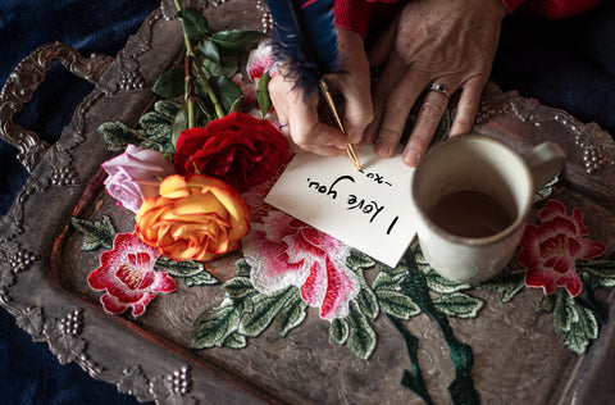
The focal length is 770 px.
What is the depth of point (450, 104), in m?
0.60
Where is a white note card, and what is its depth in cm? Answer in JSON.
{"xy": [351, 200], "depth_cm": 56.7}
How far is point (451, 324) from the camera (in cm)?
52.4
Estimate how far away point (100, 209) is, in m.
0.59
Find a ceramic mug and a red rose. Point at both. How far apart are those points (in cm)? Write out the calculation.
Ceramic mug: pixel (477, 203), depth ~ 51.8 cm
Red rose: pixel (232, 150), depth ~ 53.8 cm
Offset across the image ~ 17.0 cm
Depth offset = 53.8 - 51.8 = 2.0 cm
Total distance = sqrt(offset across the image**2 + depth offset**2) = sqrt(17.0**2 + 2.0**2) = 17.1 cm
